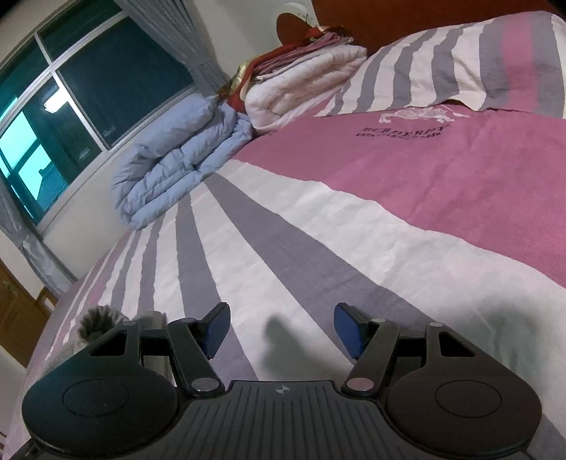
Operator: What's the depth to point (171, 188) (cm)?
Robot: 80.2 cm.
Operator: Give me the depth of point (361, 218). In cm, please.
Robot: 23.1 cm.
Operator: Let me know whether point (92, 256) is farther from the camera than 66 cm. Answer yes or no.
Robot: Yes.
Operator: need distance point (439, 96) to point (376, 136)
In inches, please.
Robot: 6.1 in.
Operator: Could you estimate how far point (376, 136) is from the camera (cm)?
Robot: 35.8 cm.
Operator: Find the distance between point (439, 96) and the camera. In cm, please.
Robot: 33.7 cm.
